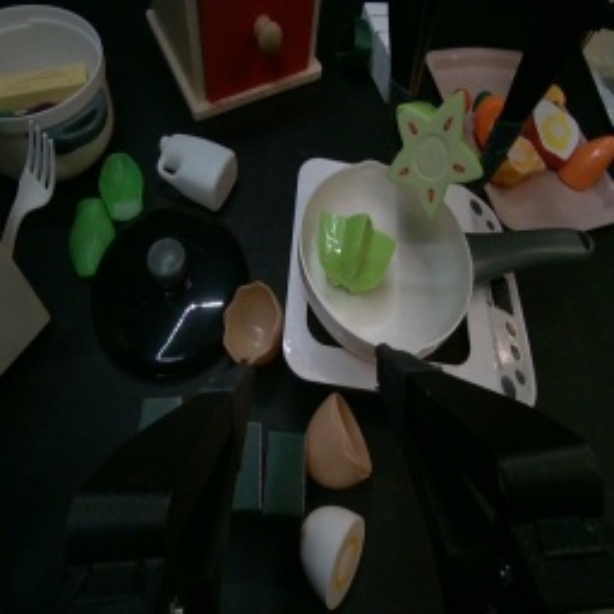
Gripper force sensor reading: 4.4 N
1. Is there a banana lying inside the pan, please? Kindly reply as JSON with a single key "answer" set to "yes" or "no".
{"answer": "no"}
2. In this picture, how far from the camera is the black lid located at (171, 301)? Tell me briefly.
About 0.26 m from the camera.
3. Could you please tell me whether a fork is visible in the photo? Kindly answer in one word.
Yes
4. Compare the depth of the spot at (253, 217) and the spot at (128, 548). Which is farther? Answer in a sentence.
It's the spot at (253, 217).
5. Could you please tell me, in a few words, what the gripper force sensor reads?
4.4 N
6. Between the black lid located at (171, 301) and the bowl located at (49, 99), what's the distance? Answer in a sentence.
That's roughly 0.17 m.
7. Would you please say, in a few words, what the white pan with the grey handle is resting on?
A white toy stove
